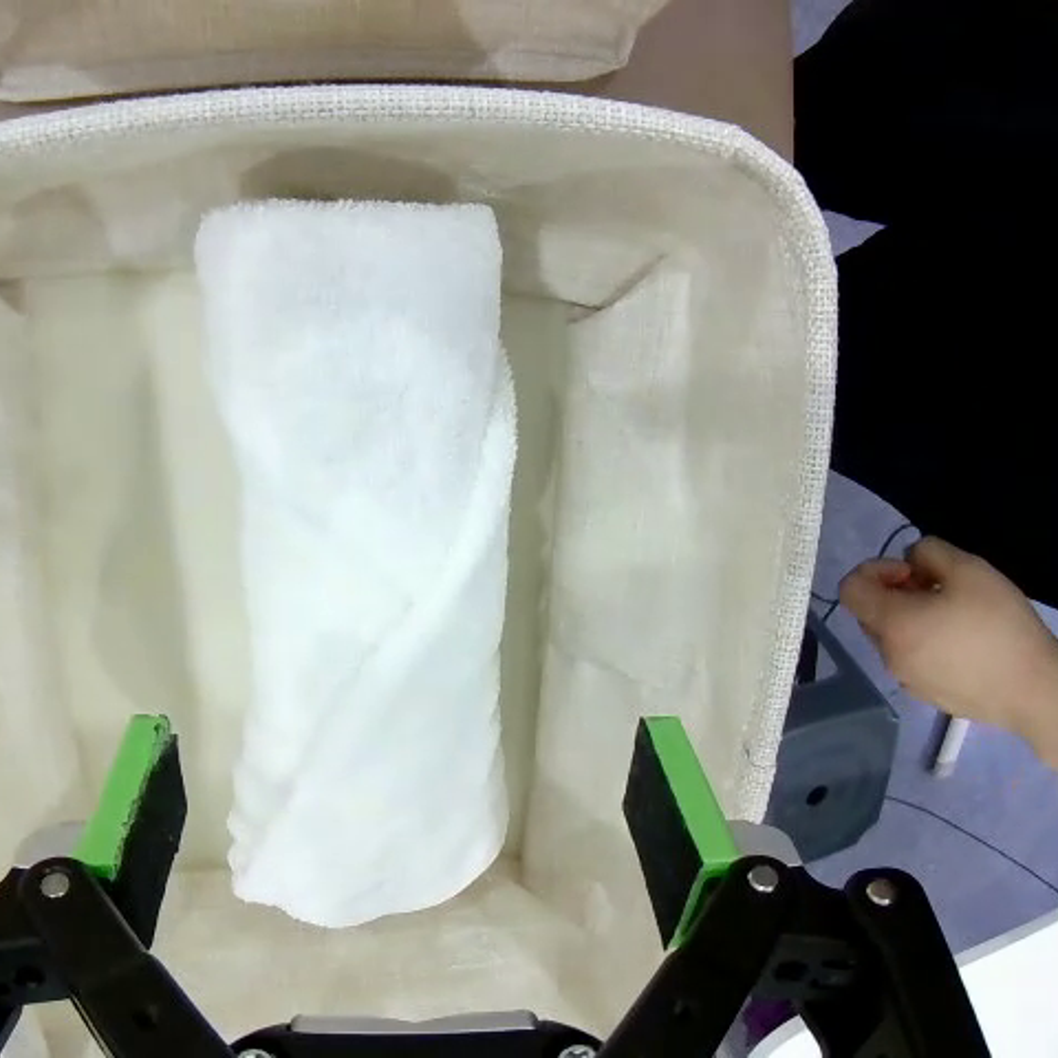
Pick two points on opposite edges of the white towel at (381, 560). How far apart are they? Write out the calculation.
Actual size ≈ 6.7 cm
Endpoints: (244, 568), (506, 553)
Size in the image = √((506 - 244)² + (568 - 553)²) = 262 px
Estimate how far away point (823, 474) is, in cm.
16.6
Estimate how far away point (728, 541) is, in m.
0.205
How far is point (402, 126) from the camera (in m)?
0.134
